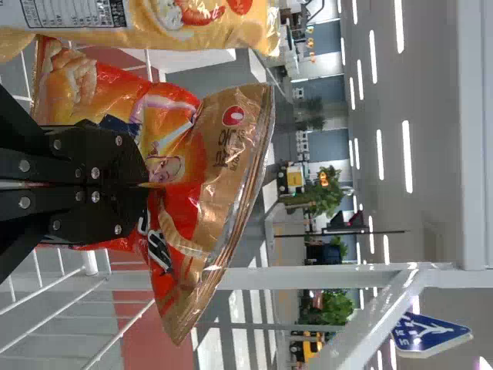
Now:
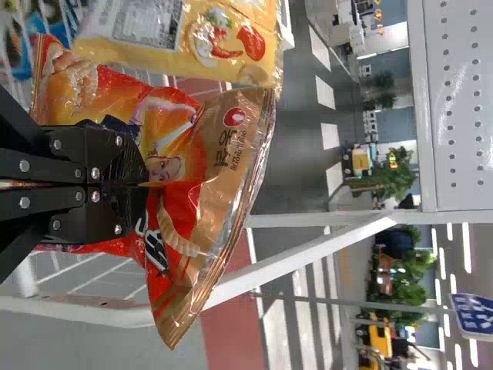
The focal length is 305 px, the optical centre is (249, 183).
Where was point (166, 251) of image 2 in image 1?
moved
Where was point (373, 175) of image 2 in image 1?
[305, 192]
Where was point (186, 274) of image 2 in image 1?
moved
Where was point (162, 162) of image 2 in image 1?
moved
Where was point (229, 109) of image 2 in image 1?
moved
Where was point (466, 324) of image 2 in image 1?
[400, 342]
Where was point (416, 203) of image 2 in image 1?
[346, 219]
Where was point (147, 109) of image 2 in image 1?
moved
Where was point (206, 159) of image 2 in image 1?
moved
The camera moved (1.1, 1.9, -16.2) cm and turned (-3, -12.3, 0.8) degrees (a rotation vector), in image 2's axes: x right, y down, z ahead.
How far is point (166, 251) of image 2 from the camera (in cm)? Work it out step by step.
Same point in image 1: it moved, so can't triangulate
Estimated depth ≈ 16.9 cm
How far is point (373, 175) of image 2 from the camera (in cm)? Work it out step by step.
Same point in image 1: (305, 192)
Lens distortion: small
Corrected for the turn = (305, 192) rotated by (3, 12.3, -0.8) degrees = (377, 175)
Parallax in x = 377 - 373 = 4 px, too small to triangulate
Estimated depth ≈ 682.1 cm
